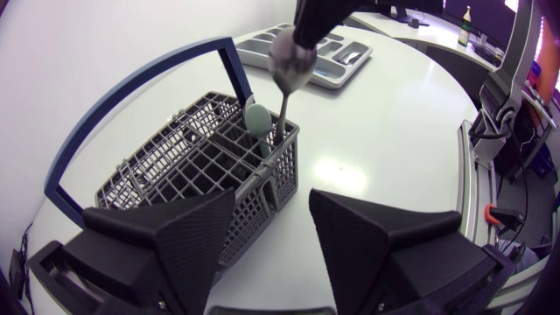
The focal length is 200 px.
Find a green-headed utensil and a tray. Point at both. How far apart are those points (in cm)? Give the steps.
Green-headed utensil: pixel (258, 120), depth ≈ 17.5 cm
Tray: pixel (345, 66), depth ≈ 43.2 cm
Gap across the image ≈ 25.0 cm
Depth gap = 43.2 − 17.5 = 25.7 cm
Straight-line distance = √(gap across the image² + depth gap²) = √(25.0² + 25.7²) = 35.9 cm
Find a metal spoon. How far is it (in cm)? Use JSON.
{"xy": [290, 59], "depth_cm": 9.5}
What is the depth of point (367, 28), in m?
0.898
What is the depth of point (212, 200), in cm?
7.3
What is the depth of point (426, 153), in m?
0.280
